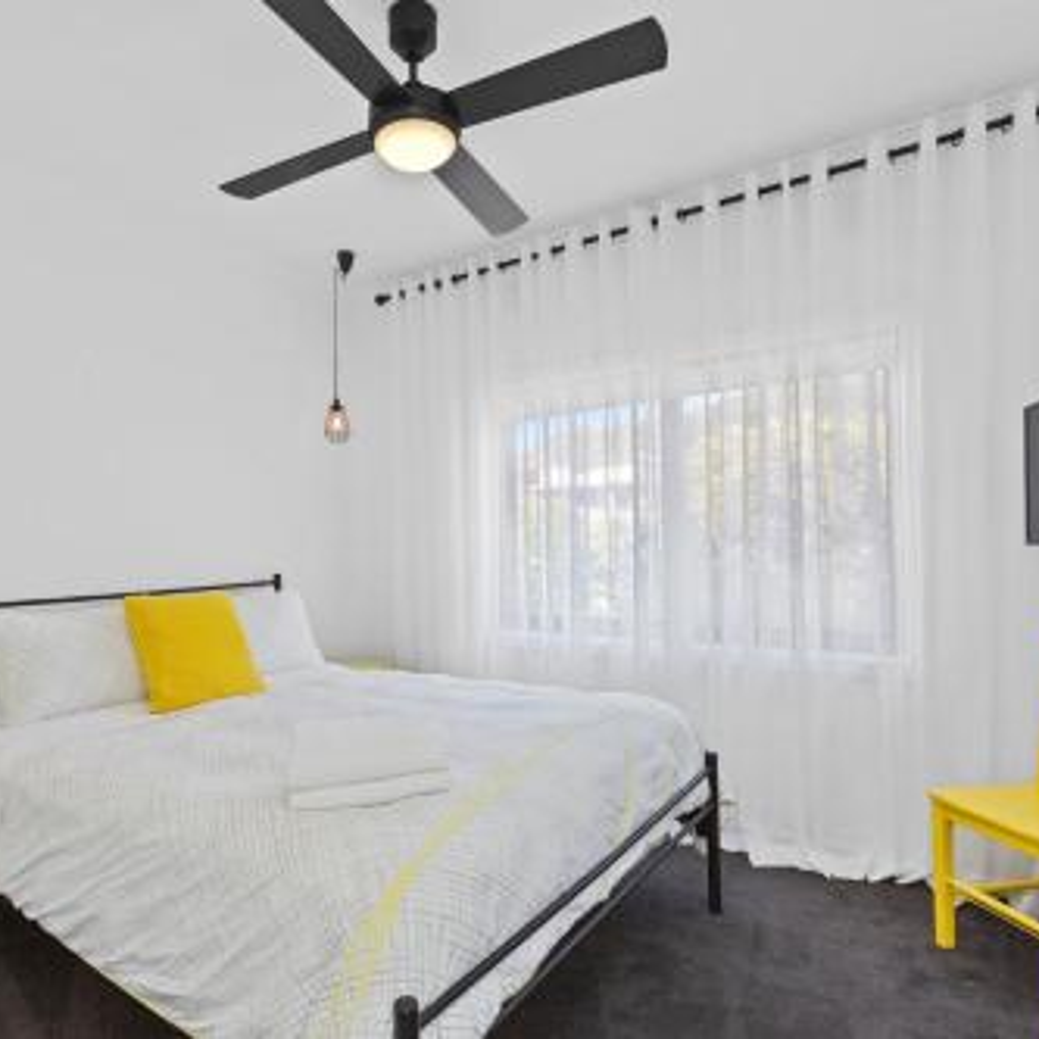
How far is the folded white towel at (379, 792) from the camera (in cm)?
173.1
